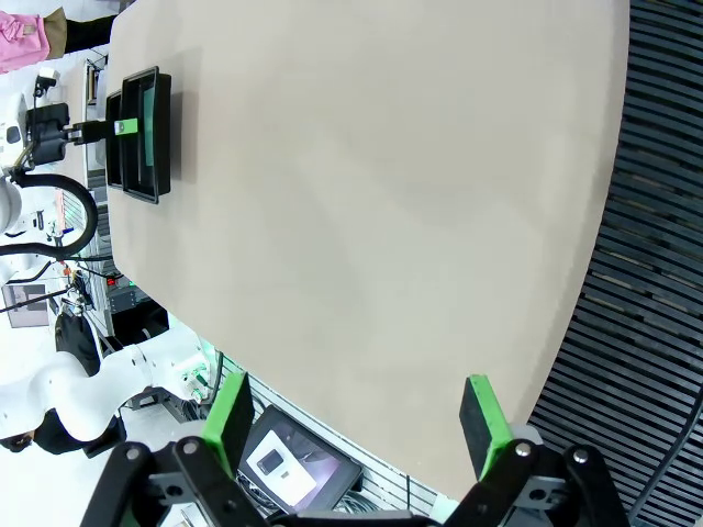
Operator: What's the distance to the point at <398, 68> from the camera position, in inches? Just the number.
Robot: 10.9
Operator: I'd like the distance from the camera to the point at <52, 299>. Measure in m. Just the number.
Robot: 2.179
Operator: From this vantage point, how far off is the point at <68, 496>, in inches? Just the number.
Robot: 70.2
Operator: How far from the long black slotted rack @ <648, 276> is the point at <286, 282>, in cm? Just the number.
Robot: 34.4
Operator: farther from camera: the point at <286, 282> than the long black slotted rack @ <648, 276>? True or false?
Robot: true
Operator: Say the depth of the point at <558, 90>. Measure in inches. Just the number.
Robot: 8.2
